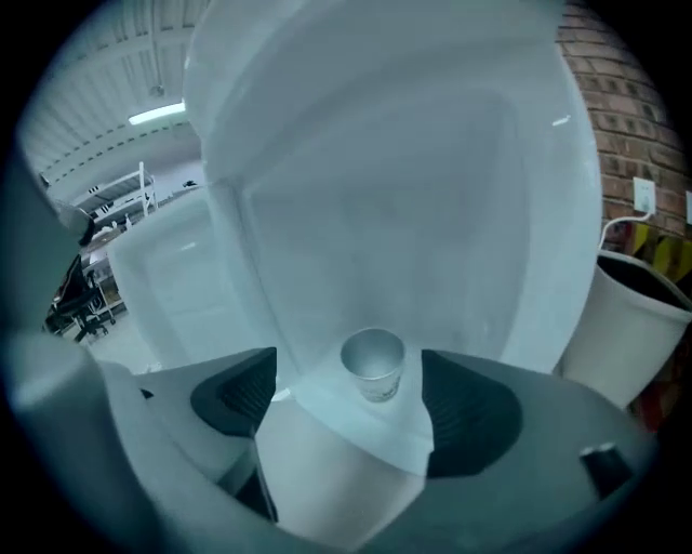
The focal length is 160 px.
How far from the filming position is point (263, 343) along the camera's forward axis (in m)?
0.220

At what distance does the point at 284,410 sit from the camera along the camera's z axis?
0.710 feet

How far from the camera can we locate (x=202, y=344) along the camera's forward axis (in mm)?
209

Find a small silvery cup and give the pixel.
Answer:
[373,365]

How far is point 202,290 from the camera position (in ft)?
0.591

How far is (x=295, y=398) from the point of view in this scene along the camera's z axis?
0.221 m
